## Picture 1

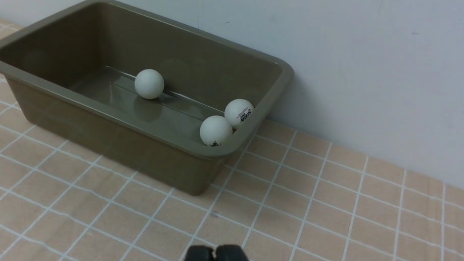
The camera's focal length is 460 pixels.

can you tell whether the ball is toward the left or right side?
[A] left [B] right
A
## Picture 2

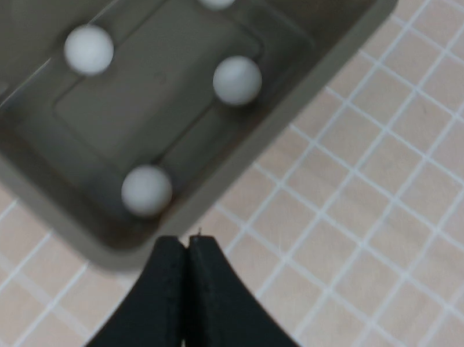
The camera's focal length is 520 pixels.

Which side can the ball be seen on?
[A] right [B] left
B
